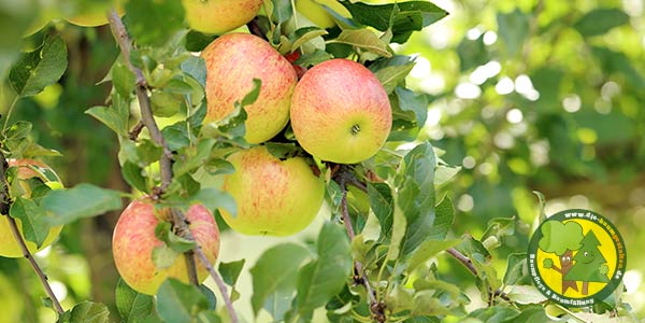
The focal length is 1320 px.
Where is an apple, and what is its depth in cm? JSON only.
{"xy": [239, 82], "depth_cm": 95.6}
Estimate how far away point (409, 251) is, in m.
0.922
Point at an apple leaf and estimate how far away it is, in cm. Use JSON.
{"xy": [417, 195], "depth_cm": 89.1}
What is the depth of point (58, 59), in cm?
99.9
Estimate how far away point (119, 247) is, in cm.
88.7
